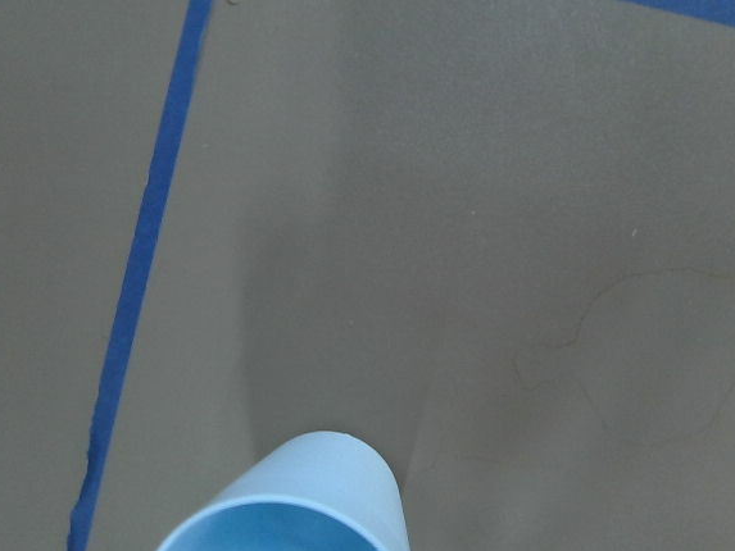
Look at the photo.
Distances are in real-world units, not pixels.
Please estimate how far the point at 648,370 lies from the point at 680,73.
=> ~11.1 centimeters
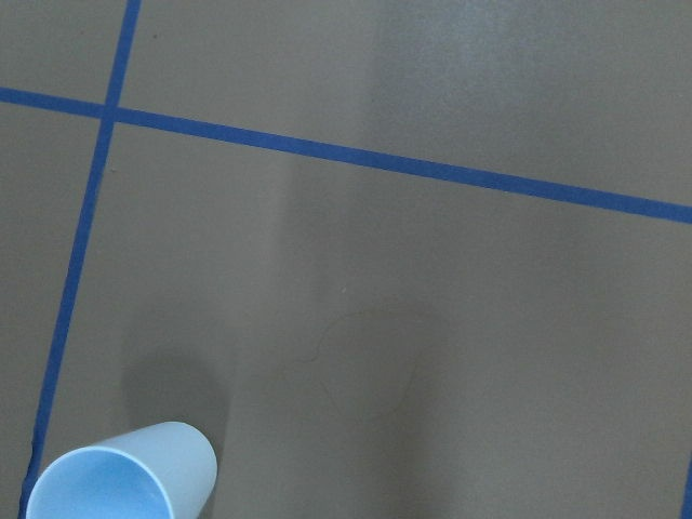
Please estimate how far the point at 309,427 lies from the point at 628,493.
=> ~19.5 centimeters
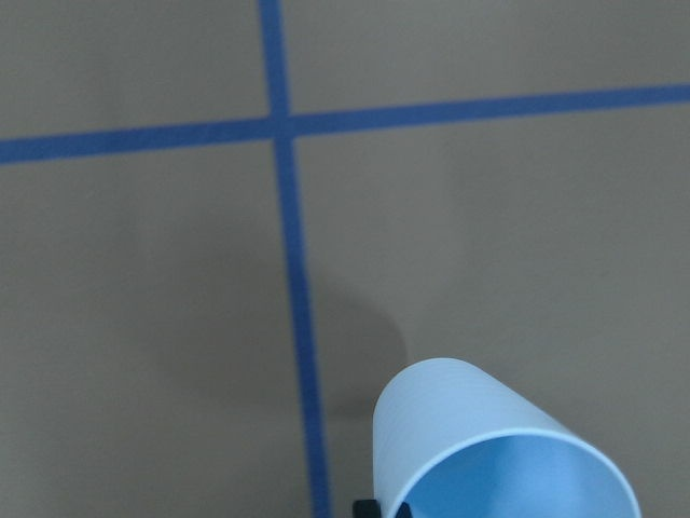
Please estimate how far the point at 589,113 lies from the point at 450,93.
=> ~7.9 centimeters
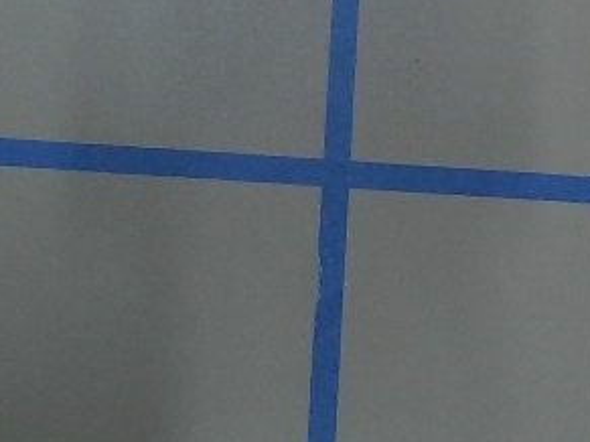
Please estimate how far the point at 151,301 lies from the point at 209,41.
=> ~9.7 centimeters
